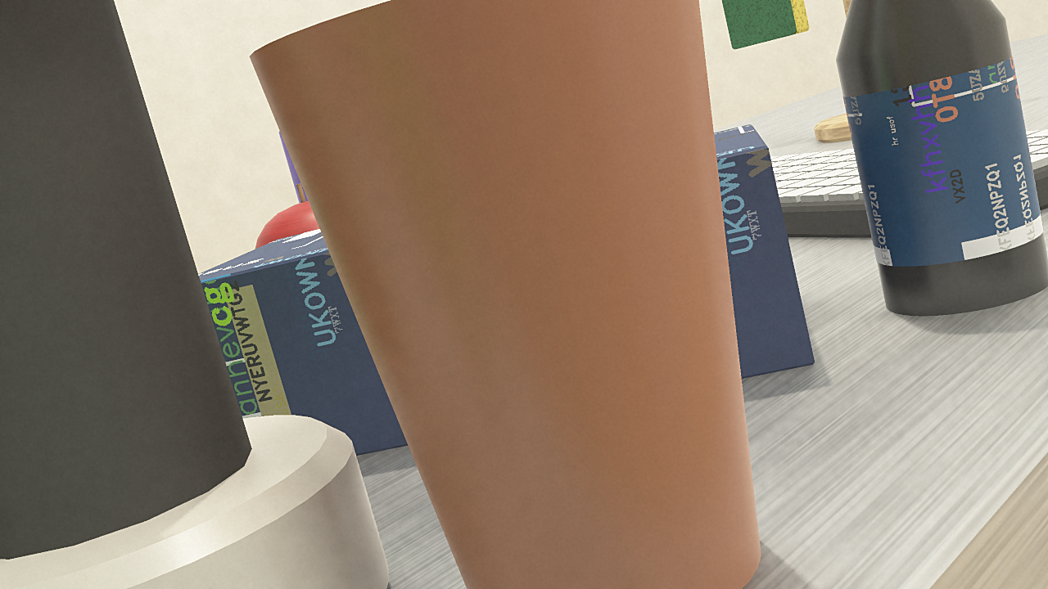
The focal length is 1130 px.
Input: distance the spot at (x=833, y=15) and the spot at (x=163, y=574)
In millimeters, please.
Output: 3496mm
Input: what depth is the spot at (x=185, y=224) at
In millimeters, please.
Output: 3174mm
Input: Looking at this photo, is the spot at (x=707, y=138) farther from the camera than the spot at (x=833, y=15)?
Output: no
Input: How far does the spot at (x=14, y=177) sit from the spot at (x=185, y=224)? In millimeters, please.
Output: 3122mm
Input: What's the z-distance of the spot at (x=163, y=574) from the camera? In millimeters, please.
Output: 176mm
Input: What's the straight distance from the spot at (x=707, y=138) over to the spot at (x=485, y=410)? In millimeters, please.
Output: 56mm
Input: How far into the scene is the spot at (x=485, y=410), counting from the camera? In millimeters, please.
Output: 173mm
